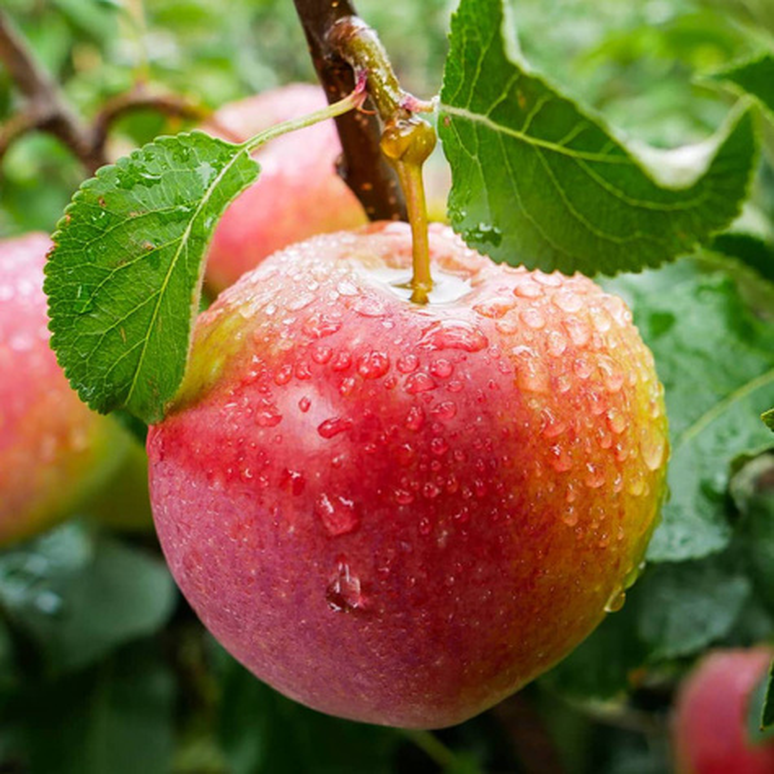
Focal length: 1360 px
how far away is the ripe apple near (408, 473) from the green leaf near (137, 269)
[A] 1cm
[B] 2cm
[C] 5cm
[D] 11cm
[C]
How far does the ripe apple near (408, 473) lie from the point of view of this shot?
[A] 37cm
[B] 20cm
[B]
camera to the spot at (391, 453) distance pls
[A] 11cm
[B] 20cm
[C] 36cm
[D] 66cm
[B]
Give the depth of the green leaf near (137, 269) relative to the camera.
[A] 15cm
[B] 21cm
[B]
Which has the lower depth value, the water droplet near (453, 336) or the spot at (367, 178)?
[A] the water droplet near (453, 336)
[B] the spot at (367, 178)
[A]
